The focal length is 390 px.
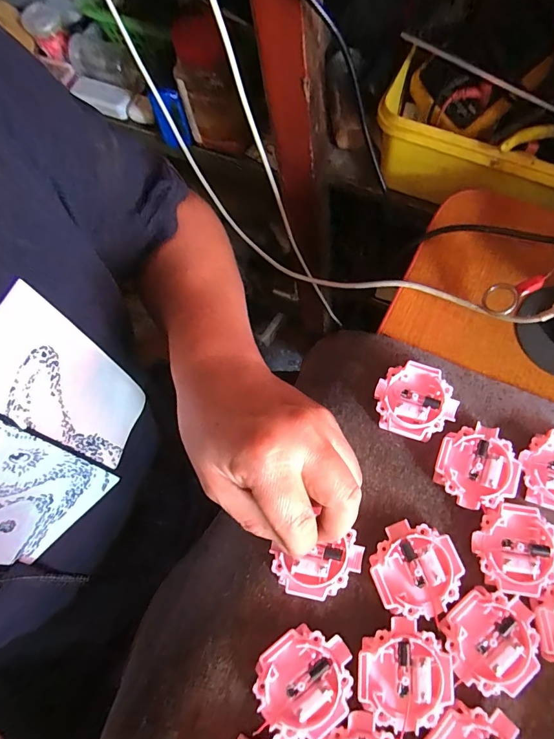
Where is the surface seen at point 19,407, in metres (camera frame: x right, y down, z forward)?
(-0.133, 0.026, 0.236)

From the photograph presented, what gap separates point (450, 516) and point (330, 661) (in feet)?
0.371

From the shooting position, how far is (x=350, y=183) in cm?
46.0

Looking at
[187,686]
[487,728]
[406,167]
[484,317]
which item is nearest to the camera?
[487,728]

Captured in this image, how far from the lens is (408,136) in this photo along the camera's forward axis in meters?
0.377

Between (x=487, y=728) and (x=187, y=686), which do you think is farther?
(x=187, y=686)

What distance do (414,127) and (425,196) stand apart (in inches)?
2.91

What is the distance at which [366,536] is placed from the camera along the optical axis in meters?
0.229

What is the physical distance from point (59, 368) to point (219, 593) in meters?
0.168

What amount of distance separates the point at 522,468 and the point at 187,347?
228mm

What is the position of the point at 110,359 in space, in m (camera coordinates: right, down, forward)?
(-0.104, 0.000, 0.287)

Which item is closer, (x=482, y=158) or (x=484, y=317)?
(x=484, y=317)

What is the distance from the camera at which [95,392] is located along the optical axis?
27.9 cm

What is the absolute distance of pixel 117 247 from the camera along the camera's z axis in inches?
11.69

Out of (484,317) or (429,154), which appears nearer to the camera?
(484,317)

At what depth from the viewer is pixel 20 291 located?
9.10 inches

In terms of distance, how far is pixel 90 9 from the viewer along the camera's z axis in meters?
0.711

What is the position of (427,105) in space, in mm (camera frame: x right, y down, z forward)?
(157, -251, 405)

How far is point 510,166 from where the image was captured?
34.6cm

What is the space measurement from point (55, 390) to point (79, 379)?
0.053ft

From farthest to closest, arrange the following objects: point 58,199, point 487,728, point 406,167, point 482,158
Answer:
point 406,167
point 482,158
point 58,199
point 487,728

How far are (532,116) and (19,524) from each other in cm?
55.4

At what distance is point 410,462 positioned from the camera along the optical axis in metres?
0.246
